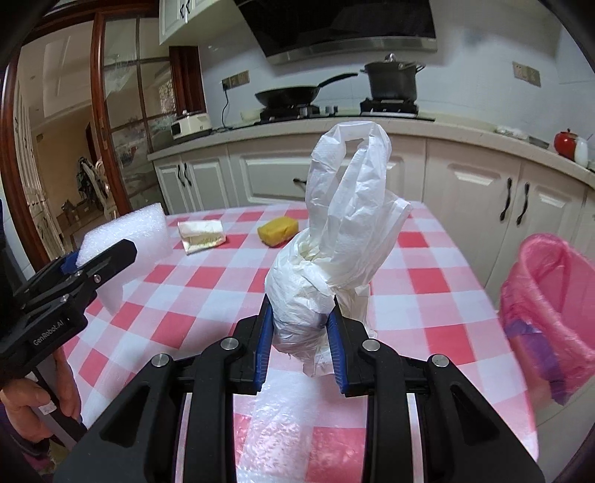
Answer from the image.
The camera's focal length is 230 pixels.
How broad is the folded wrapper?
(A) 5.8 cm
(B) 3.6 cm
=> A
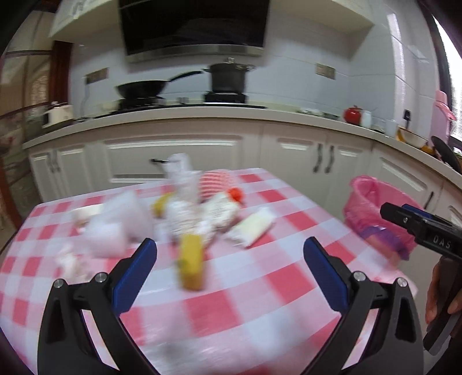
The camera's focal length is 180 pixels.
How broad is the white packet?
(A) 4.3 cm
(B) 7.1 cm
=> A
